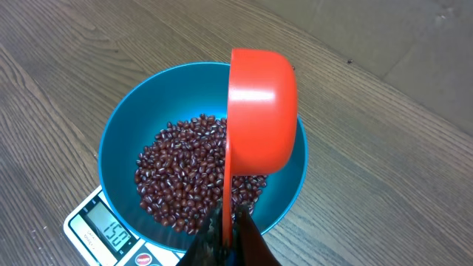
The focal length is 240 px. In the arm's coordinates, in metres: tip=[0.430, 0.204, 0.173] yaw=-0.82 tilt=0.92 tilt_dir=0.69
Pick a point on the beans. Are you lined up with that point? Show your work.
Beans: pixel (177, 177)
Where the gripper would land if it went straight down: (221, 244)
Error right in the picture ≈ -0.044 m
Error up in the picture ≈ 0.052 m
Picture right, in the arm's axes = (cos(yaw), sin(yaw)) = (cos(-0.82), sin(-0.82)) = (0.682, -0.731)
Picture up, in the arm's axes = (-sin(yaw), cos(yaw)) = (0.731, 0.682)
Move = error right * picture right + error up * picture up = -0.044 * (0.682, -0.731) + 0.052 * (0.731, 0.682) = (0.008, 0.068) m
Target = tip + move = (0.430, 0.204) + (0.008, 0.068) = (0.438, 0.272) m
Distance to move = sqrt(0.008^2 + 0.068^2) = 0.068 m
Lined up (within 0.02 m)? 0.068 >= 0.02, so no
